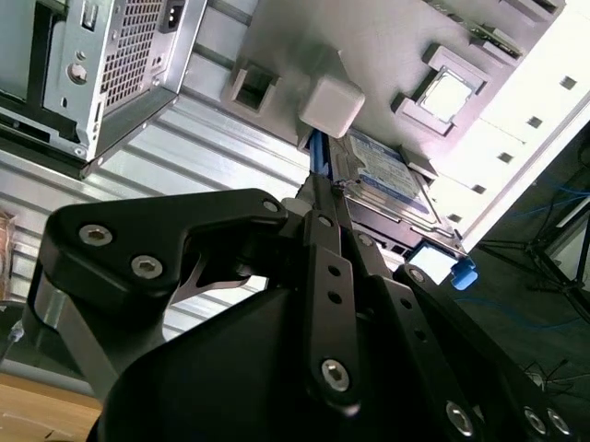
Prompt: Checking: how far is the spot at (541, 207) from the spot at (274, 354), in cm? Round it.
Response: About 152 centimeters, straight-line.

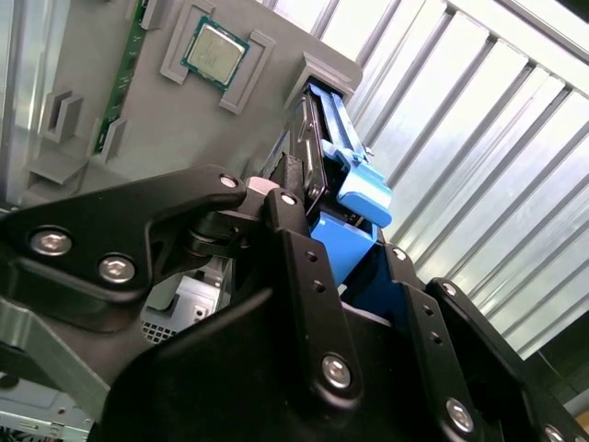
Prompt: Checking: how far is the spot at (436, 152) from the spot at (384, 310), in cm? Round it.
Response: About 25 centimeters, straight-line.

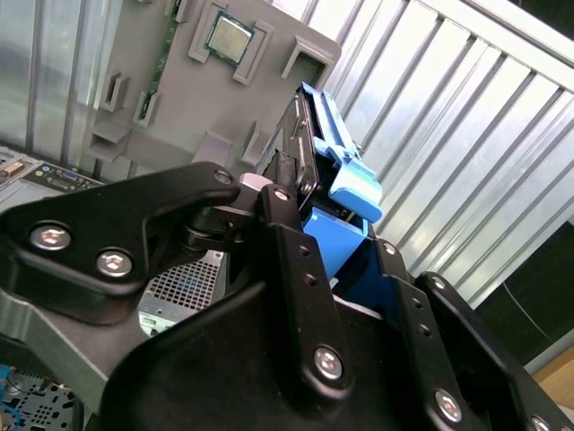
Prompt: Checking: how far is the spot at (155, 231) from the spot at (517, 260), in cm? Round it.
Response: About 55 centimeters, straight-line.

